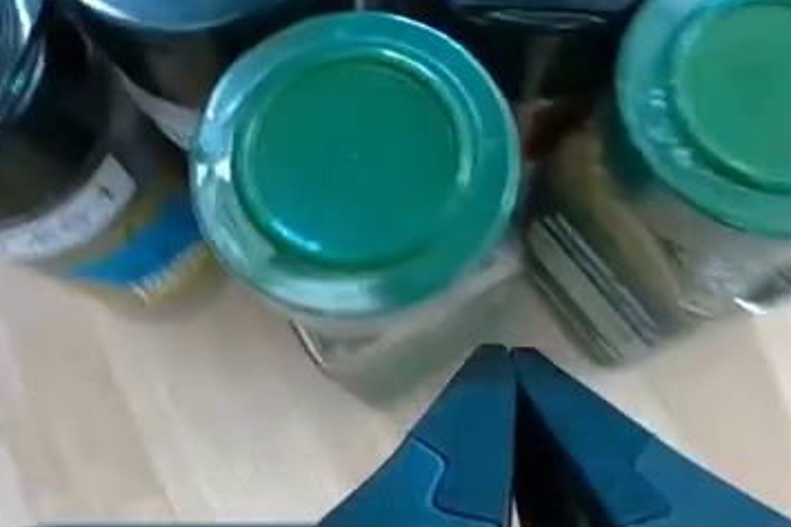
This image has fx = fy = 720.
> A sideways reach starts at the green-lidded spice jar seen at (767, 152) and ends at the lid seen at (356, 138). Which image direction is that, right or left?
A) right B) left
B)
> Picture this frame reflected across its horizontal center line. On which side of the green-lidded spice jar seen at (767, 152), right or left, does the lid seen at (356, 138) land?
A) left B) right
A)
